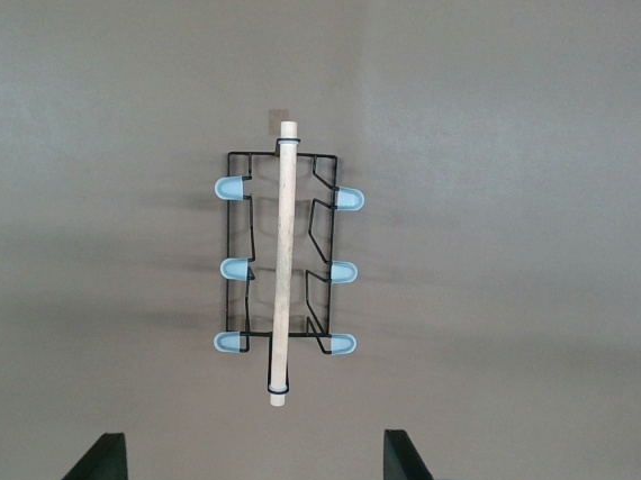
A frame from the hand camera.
> Does the TCP fall short of the wooden rod at (x=279, y=262) after 100mm along its heading?
yes
> Q: in the gripper's own frame, how should the end effector translate to align with the wooden rod at (x=279, y=262)? In millimetres, please. Count right and up as positive.
5, 54
